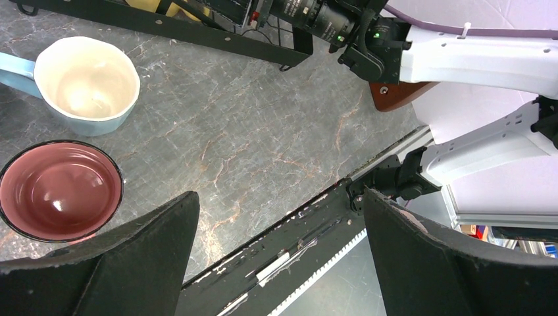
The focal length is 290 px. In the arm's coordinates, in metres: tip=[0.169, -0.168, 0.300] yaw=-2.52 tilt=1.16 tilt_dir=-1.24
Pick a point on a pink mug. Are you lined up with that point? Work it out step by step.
Pink mug: pixel (59, 191)
Going straight down, the gripper lands at: (163, 206)
Gap right in the image ~ -0.115 m
Gap up in the image ~ 0.016 m
Image right, in the arm's axes = (cos(yaw), sin(yaw)) = (cos(-2.52), sin(-2.52)) = (-0.813, -0.582)
Image up, in the arm's axes = (-sin(yaw), cos(yaw)) = (0.582, -0.813)
Move = gap right * image right + gap up * image up = -0.115 * (-0.813, -0.582) + 0.016 * (0.582, -0.813) = (0.103, 0.054) m
Target = tip + move = (0.169, -0.168) + (0.103, 0.054) = (0.272, -0.114) m
Length of the move = sqrt(0.103**2 + 0.054**2) = 0.116 m
Lined up (within 0.02 m)? 0.116 >= 0.02, so no
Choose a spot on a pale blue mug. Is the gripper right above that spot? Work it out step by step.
Pale blue mug: pixel (89, 79)
Going straight down, the gripper lands at: (163, 206)
Gap right in the image ~ -0.100 m
Gap up in the image ~ 0.147 m
Image right, in the arm's axes = (cos(yaw), sin(yaw)) = (cos(-2.52), sin(-2.52)) = (-0.813, -0.582)
Image up, in the arm's axes = (-sin(yaw), cos(yaw)) = (0.582, -0.813)
Move = gap right * image right + gap up * image up = -0.100 * (-0.813, -0.582) + 0.147 * (0.582, -0.813) = (0.167, -0.061) m
Target = tip + move = (0.169, -0.168) + (0.167, -0.061) = (0.336, -0.229) m
Length of the move = sqrt(0.167**2 + (-0.061)**2) = 0.178 m
Lined up (within 0.02 m)? 0.178 >= 0.02, so no
